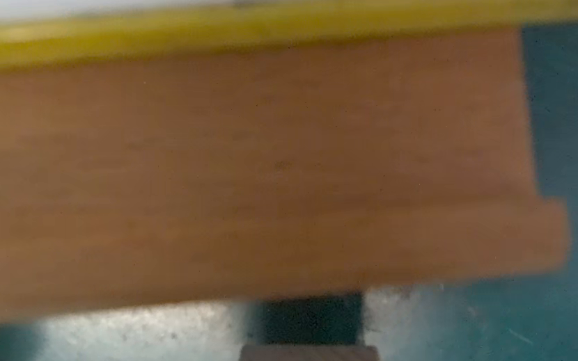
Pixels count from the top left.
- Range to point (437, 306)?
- 11.1 centimetres
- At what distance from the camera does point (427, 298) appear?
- 11.1 centimetres
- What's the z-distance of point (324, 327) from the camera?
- 11.2 centimetres
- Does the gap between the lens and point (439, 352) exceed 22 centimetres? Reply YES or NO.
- NO
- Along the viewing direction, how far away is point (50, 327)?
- 11.0 centimetres
